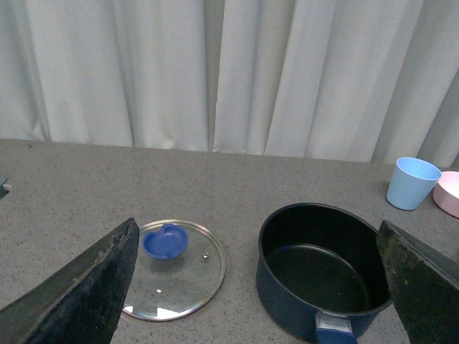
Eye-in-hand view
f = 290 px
Input: how much to move the arm left or right and up or down so it lines up with the lid
Output: Left: 3 inches, then down: 10 inches
Input: how much to move the arm left or right and up or down so it lines up with the pot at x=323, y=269
Output: Right: 5 inches, then down: 10 inches
Input: Advance the TCP 5 inches along its approach direction: would it remain short of the lid?
Output: Yes
